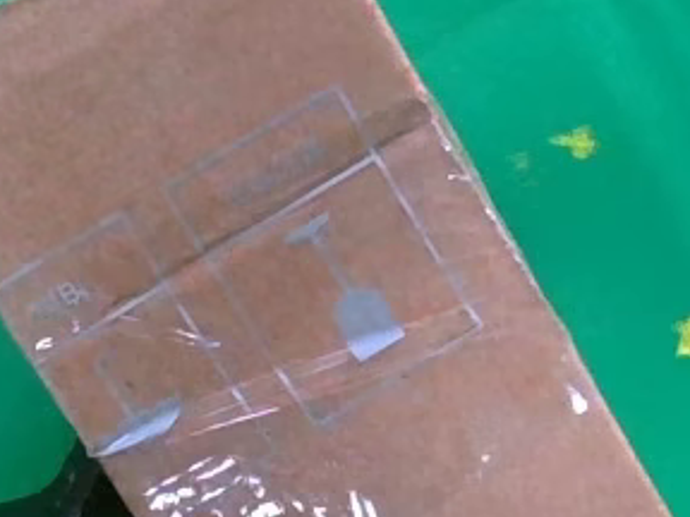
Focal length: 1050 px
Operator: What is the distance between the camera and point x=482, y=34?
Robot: The camera is 0.355 m from point x=482, y=34.
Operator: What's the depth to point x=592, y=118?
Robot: Point x=592, y=118 sits about 0.360 m away.
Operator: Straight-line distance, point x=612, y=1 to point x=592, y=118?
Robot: About 0.039 m, straight-line.
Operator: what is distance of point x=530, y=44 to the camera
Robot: It's 0.357 m away.
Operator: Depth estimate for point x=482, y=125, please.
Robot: 0.355 m from the camera.
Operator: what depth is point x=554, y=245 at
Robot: I'd estimate 0.359 m.
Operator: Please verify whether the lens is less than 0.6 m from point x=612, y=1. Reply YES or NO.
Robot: YES
